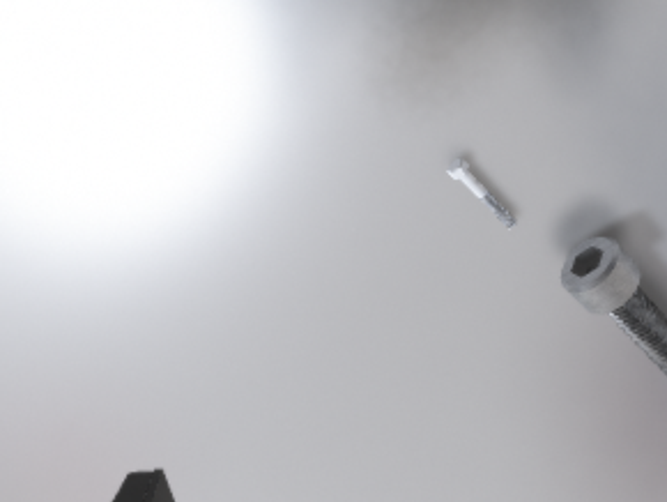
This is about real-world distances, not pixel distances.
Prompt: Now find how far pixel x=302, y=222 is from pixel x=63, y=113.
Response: About 6.1 cm.

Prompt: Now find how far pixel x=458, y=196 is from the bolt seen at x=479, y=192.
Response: About 0.7 cm.

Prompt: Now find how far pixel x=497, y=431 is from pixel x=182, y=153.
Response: About 14.1 cm.

